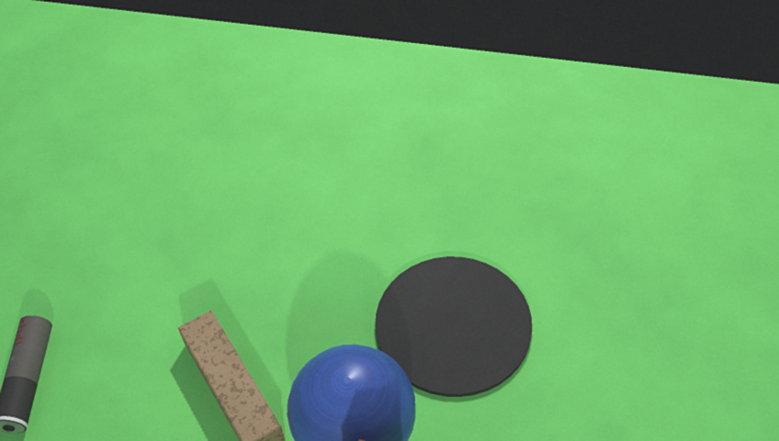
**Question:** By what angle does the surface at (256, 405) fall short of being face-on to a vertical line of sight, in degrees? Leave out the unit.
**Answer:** 0

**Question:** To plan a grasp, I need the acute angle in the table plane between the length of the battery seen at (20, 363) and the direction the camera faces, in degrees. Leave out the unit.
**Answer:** 3

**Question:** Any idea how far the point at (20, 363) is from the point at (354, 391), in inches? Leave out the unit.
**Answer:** 7.9

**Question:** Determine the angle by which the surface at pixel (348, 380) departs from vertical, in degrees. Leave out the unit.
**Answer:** 88

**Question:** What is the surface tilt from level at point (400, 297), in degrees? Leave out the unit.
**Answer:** 0

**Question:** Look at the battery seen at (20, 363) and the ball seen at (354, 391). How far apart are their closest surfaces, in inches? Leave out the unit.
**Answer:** 5.8

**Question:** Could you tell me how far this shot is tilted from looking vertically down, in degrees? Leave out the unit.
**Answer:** 36

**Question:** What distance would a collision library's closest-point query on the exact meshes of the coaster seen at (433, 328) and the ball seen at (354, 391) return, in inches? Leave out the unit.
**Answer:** 0.7

